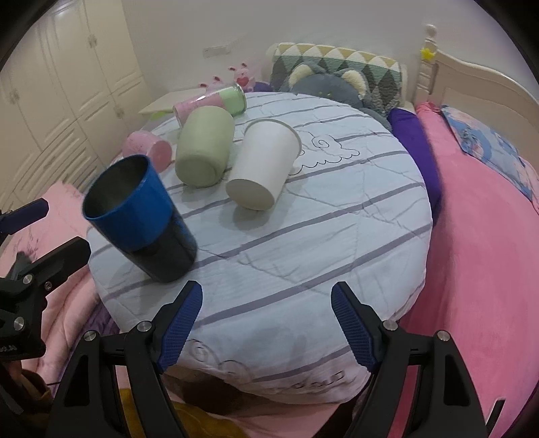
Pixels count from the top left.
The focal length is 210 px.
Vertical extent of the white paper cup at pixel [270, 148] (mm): 64
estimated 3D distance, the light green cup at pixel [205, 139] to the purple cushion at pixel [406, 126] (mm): 772
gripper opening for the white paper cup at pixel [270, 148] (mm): 57
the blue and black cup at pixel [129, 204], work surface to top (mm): 105
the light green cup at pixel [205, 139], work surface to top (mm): 68
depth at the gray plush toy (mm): 683
